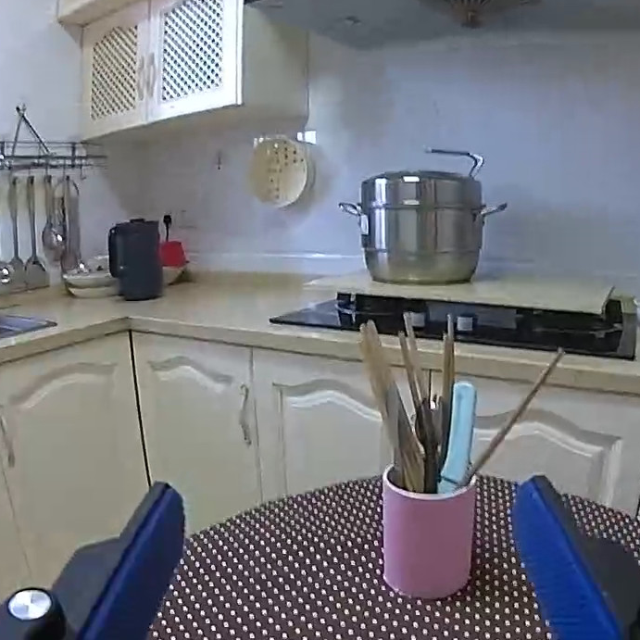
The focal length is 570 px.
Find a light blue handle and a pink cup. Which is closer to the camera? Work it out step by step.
Light blue handle: at (462, 407), depth ~ 51.1 cm
Pink cup: at (426, 527), depth ~ 45.8 cm
Compare the depths: 45.8 < 51.1
Answer: pink cup
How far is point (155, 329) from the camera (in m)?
1.361
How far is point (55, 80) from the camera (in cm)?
164.2
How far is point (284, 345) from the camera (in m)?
1.173
